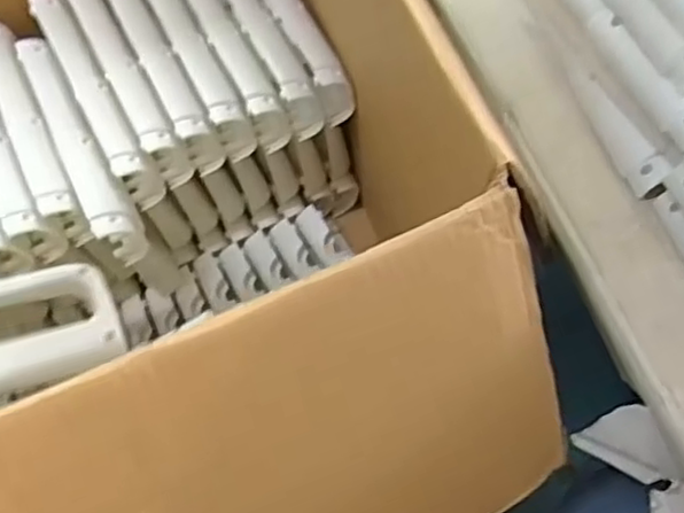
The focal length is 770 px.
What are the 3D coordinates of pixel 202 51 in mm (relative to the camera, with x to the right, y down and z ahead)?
(-118, -176, 656)

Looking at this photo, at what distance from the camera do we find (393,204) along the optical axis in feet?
2.375

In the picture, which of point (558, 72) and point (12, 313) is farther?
point (12, 313)

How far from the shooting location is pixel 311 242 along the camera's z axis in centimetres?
78.4

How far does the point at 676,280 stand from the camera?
0.477m

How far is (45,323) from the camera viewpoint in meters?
0.798

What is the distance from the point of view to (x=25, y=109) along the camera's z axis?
65.8 centimetres

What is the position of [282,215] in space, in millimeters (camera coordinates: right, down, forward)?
(-59, -44, 795)

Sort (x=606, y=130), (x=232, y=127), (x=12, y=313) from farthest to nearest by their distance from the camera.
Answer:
1. (x=12, y=313)
2. (x=232, y=127)
3. (x=606, y=130)

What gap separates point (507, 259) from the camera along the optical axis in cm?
39.3

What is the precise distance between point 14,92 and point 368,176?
1.047 ft

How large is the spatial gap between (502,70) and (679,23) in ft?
0.522

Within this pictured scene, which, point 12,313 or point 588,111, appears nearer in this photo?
point 588,111

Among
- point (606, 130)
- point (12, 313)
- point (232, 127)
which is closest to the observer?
point (606, 130)

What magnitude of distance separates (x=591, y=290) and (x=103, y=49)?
45.0cm

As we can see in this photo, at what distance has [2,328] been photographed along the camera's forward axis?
0.790m

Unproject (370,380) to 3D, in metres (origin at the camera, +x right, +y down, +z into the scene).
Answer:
(0.021, 0.084, 0.535)

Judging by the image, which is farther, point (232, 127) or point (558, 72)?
point (232, 127)

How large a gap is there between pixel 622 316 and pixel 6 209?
18.64 inches

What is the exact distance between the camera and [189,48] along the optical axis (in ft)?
2.157

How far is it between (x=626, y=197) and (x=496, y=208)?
0.566 feet

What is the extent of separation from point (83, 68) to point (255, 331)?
30.6 centimetres

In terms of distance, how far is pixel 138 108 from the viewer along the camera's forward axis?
2.097ft
